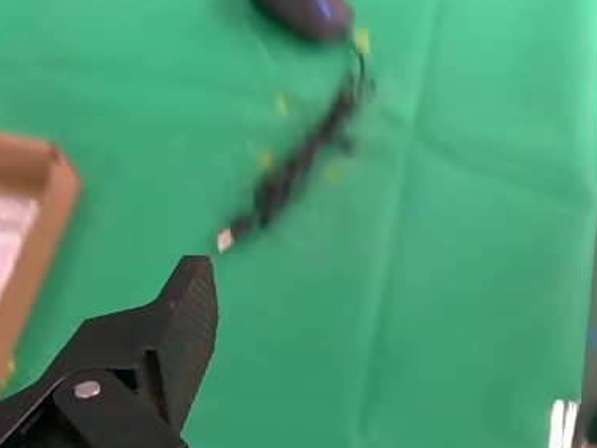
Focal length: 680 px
Can you measure the surface at x=535, y=108 to the box at x=50, y=190 (cm)?
approximately 38 cm
Seen from the camera, which is farther off, the surface at x=578, y=359 or the surface at x=535, y=108?
the surface at x=535, y=108
What's the depth to the box at x=50, y=190 (cm)?
approximately 50 cm
Camera distance of the surface at x=475, y=412 (cm)?
approximately 45 cm
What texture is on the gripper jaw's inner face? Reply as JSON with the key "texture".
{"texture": "fine ridges"}
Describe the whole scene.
A black gripper reaches in from the lower left over a creased green surface. A dark, rounded device with a bundled cable lies near the top, and part of an open brown box shows at the left edge. A few small yellow marks are scattered around, and the background is blurry.
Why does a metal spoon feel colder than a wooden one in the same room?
Metal conducts heat away from your hand faster than wood does.
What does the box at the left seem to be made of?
Brown cardboard
